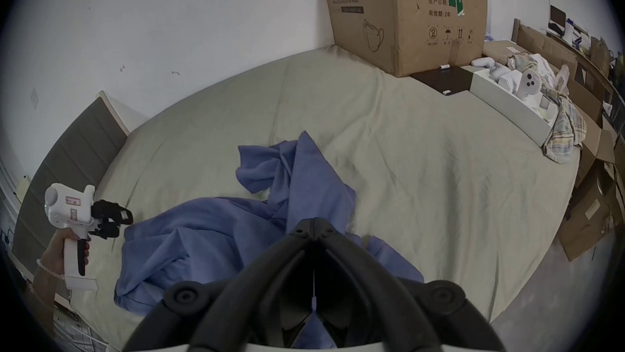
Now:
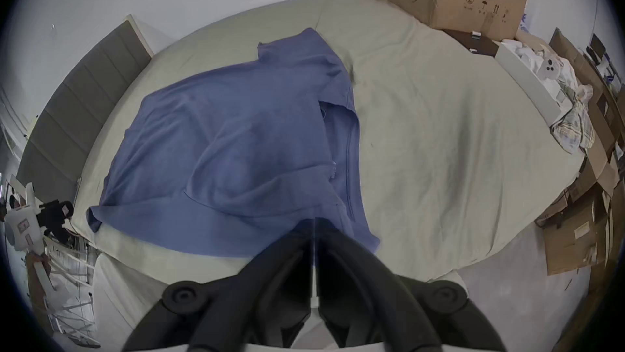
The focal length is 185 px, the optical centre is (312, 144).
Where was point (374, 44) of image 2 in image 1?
[341, 120]
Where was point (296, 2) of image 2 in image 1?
[259, 72]
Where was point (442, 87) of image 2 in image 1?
[421, 161]
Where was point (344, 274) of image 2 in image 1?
on the gripper
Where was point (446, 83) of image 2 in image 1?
[425, 152]
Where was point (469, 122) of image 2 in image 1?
[455, 197]
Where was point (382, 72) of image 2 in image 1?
[352, 161]
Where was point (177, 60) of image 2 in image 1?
[150, 147]
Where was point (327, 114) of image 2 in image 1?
hidden
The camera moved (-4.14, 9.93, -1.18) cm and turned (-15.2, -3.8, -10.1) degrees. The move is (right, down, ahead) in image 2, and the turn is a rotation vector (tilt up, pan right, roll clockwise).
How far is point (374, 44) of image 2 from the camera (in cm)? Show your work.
Same point in image 1: (341, 120)
Lens distortion: too large to triangulate
Depth by eye ≈ 39.5 cm
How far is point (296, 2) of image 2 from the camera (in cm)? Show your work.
Same point in image 1: (259, 72)
Lens distortion: too large to triangulate
Depth by eye ≈ 73.8 cm
